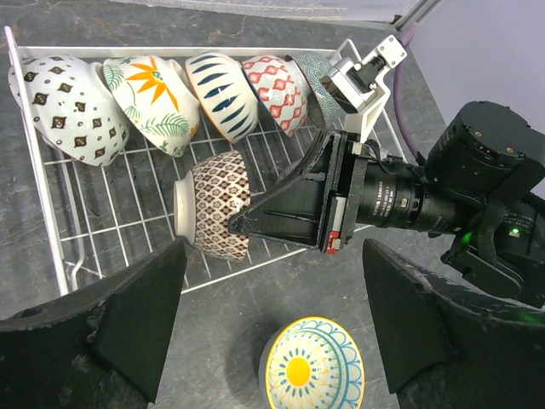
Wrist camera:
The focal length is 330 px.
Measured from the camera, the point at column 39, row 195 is 0.367 metres away.
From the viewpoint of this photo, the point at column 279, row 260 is 0.463 metres away.
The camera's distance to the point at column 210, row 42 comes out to 0.538 metres.
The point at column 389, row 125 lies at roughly 0.649 metres from the camera.
